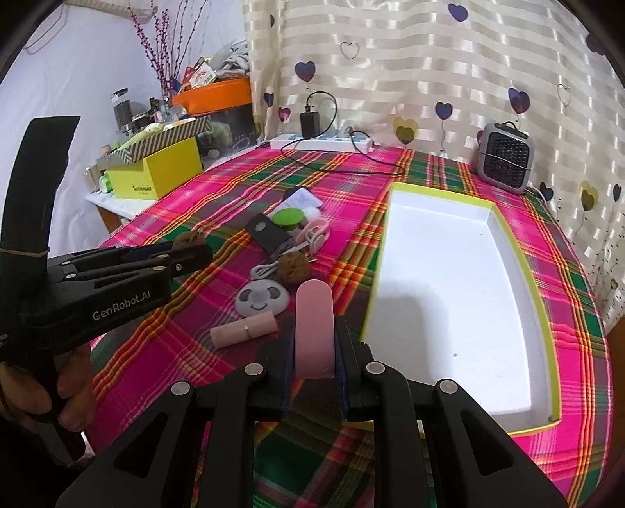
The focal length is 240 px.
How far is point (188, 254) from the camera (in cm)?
14.8
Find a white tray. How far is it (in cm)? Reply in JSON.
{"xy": [456, 307], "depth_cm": 17.6}
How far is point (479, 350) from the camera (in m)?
0.142
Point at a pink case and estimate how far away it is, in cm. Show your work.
Location: (313, 304)
Endpoints: (295, 329), (333, 329)
Size in the image = 333 - 295 = 38 px
Actual size ≈ 1.7 cm
Distance from the camera = focal length * actual size / size in the image = 240 * 1.7 / 38 = 10.7 cm
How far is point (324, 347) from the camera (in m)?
0.100
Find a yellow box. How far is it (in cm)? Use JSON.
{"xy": [152, 177], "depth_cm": 38.2}
